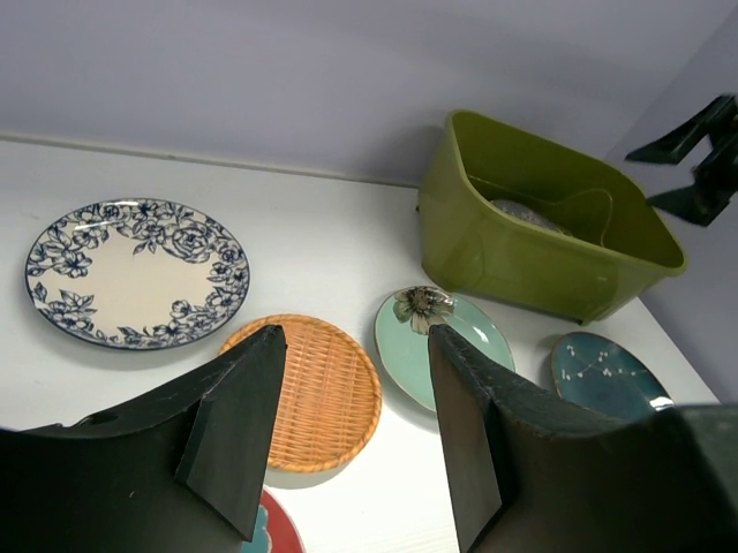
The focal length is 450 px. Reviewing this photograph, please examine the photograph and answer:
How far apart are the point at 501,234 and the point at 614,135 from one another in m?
0.530

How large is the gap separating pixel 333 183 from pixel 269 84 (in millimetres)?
179

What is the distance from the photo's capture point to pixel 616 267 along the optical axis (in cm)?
59.9

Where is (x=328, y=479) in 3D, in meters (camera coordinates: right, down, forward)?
(-0.042, 0.187, 0.426)

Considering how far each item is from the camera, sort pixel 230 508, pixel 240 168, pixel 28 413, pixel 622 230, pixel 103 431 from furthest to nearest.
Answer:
pixel 622 230
pixel 240 168
pixel 28 413
pixel 230 508
pixel 103 431

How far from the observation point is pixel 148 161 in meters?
0.613

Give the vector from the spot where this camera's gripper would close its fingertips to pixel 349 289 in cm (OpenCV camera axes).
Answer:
(-2.3, -0.8, 44.6)

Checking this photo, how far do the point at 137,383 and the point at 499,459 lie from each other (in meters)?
0.429

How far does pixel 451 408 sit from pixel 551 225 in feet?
2.663

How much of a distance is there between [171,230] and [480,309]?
0.431 m

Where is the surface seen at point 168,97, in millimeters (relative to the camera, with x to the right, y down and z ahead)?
(-270, -247, 594)

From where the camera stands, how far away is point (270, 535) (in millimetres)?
364

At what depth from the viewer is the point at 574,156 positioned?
77.3 centimetres

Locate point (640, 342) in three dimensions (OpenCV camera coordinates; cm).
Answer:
(45.7, 10.2, 76.2)

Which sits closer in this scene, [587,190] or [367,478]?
[367,478]

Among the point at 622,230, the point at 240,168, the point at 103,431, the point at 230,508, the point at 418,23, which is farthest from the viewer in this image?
the point at 622,230

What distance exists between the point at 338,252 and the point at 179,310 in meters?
0.233

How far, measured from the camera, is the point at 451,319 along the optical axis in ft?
2.040

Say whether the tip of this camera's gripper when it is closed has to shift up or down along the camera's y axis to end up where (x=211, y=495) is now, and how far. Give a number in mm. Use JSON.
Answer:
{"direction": "down", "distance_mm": 24}

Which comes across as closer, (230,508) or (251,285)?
(230,508)

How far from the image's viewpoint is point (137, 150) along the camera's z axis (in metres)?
0.622

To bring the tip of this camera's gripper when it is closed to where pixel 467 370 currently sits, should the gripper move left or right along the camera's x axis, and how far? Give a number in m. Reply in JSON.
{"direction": "right", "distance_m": 0.027}

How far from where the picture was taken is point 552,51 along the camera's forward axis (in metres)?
0.710

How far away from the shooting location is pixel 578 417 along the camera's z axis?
71 millimetres

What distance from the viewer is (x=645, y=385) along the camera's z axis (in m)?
0.659

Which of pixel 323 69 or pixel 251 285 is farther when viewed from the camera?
pixel 323 69

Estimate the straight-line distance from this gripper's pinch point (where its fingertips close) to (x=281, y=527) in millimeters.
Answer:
293
